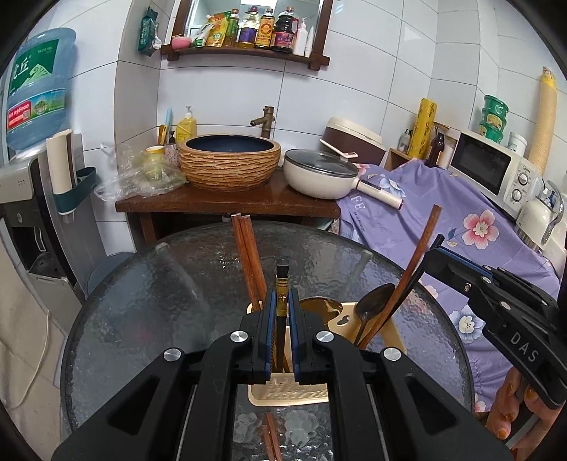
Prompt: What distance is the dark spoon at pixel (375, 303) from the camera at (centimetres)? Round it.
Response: 19 centimetres or so.

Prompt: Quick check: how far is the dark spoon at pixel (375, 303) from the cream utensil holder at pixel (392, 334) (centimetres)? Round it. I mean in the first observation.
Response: ~4 centimetres

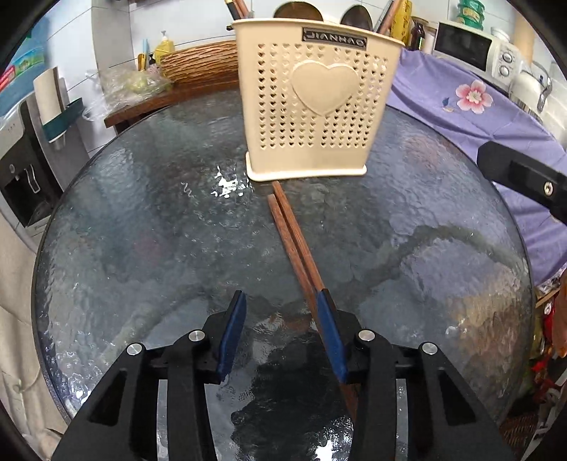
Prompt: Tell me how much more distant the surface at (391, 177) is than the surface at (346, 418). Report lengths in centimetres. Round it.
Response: Roughly 14 centimetres.

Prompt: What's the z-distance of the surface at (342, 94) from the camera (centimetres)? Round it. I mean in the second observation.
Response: Around 15 centimetres.

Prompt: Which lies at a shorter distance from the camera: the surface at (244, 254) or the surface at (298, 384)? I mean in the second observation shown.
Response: The surface at (298, 384).

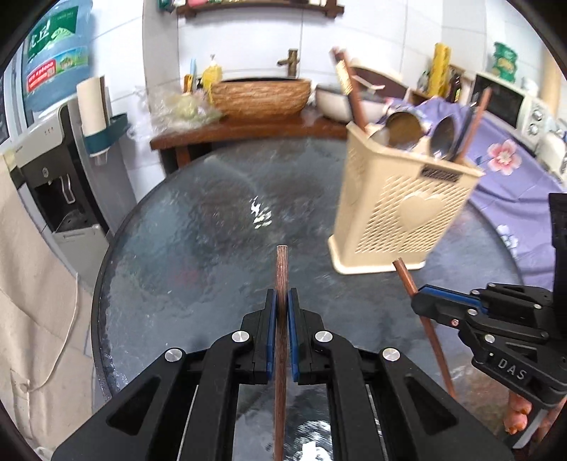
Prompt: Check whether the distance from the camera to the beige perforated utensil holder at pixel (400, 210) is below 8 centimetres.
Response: No.

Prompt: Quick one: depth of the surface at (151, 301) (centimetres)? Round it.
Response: Maybe 21 centimetres.

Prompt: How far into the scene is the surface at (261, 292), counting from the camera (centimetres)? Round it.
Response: 23 centimetres, roughly.

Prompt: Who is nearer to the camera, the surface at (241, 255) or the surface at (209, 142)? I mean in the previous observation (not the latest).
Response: It looks like the surface at (241, 255) is nearer.

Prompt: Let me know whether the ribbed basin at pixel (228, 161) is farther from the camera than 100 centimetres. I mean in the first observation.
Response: No.

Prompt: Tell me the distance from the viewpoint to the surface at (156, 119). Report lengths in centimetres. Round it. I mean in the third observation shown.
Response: 56 centimetres, roughly.

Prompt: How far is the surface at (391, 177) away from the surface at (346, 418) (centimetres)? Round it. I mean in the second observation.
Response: 25 centimetres

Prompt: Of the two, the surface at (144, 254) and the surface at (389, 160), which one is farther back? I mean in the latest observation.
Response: The surface at (144, 254).

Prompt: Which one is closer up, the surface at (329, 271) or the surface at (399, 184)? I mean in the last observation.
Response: Pretty sure it's the surface at (399, 184).

